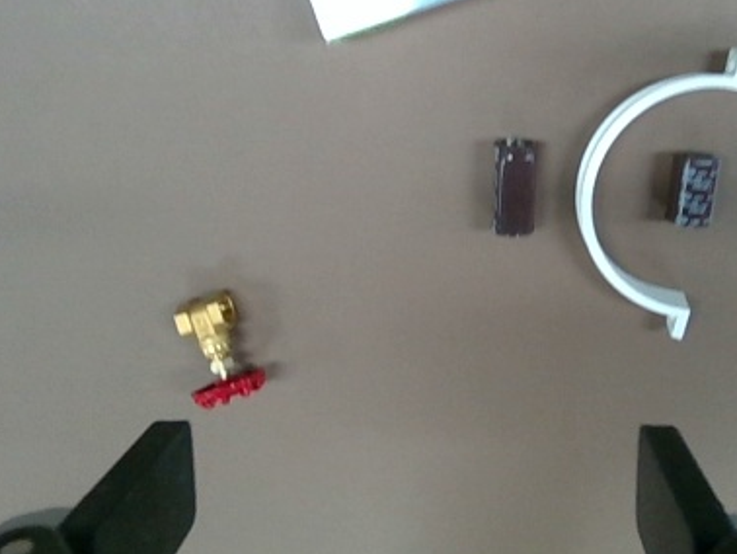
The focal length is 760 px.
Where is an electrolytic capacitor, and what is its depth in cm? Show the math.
Location: (515, 186)
Opposite edges: (514, 237), (517, 137)
Size in the image = √((517 - 514)² + (237 - 137)²) = 100 px
Actual size ≈ 6.6 cm
Depth = focal length × actual size / size in the image = 760 × 6.6 / 100 = 50.2 cm
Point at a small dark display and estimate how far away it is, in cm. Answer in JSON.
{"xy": [691, 186], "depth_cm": 49.0}
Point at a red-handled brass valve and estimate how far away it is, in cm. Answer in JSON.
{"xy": [219, 348], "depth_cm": 52.7}
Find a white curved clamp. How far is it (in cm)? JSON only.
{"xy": [589, 194], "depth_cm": 49.7}
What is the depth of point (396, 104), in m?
0.505
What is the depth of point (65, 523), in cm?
11.7
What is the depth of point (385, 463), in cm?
57.2
